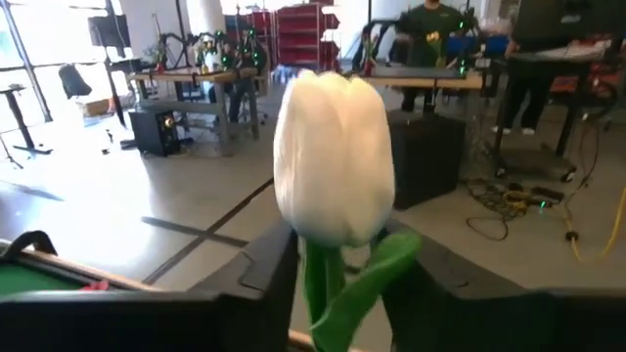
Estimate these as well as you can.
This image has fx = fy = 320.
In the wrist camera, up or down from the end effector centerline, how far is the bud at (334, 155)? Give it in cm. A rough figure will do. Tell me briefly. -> Shift 3 centimetres up to line up.
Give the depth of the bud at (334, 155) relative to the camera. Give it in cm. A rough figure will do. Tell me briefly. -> Its depth is about 8 centimetres.
